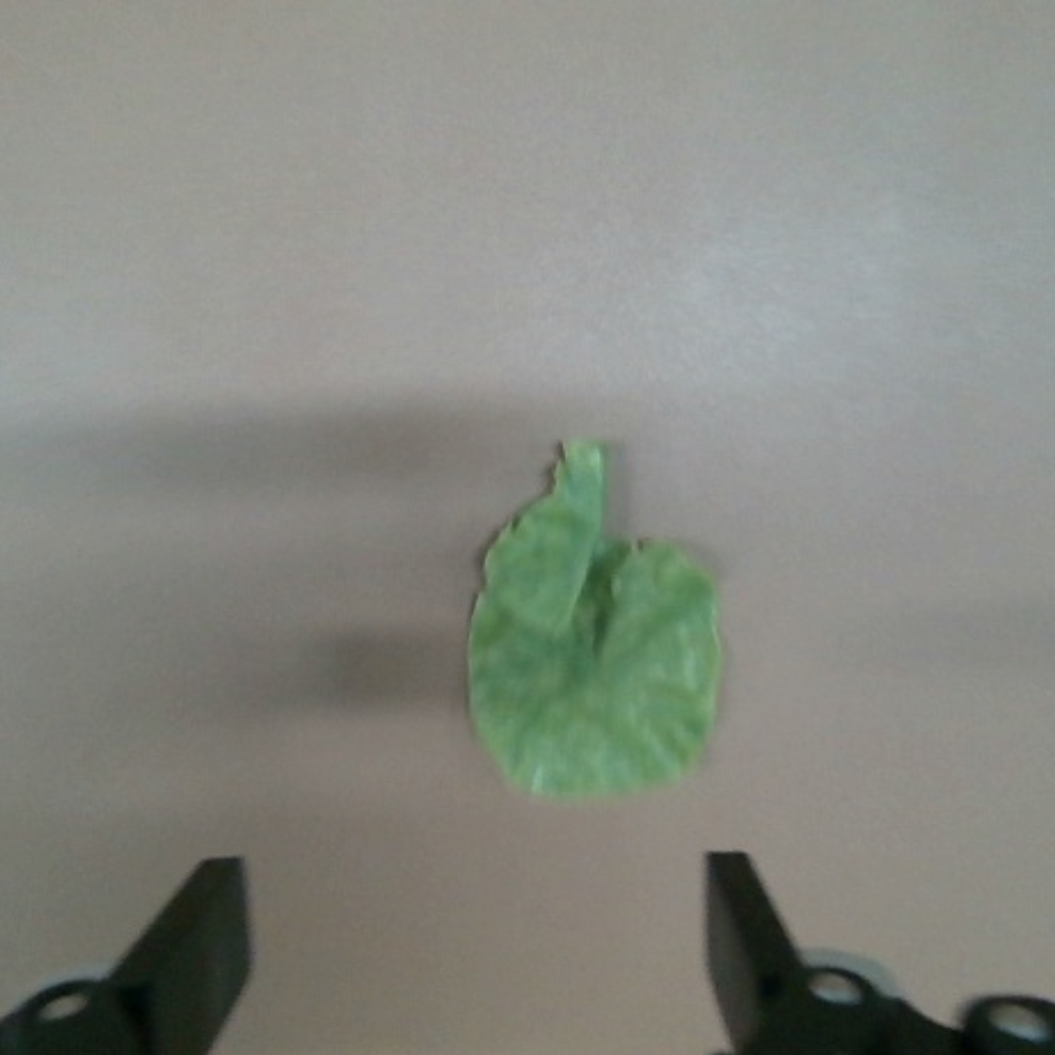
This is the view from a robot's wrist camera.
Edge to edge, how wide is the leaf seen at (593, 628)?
9.7 centimetres.

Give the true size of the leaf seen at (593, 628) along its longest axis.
14.7 centimetres.

